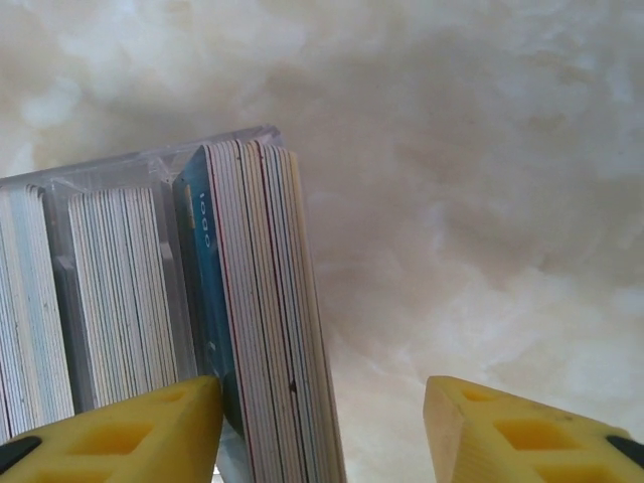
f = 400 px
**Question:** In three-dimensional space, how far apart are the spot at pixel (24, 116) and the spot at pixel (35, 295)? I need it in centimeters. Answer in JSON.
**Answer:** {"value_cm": 10.2}

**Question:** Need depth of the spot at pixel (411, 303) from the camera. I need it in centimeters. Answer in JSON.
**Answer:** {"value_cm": 15.1}

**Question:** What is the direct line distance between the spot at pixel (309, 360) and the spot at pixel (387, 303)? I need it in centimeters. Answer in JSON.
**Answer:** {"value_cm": 7.1}

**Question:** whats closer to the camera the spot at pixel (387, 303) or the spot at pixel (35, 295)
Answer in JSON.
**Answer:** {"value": "spot at pixel (35, 295)"}

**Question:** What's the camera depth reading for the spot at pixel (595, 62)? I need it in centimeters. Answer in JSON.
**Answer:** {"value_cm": 14.2}

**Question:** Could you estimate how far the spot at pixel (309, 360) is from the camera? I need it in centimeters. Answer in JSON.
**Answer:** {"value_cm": 8.7}

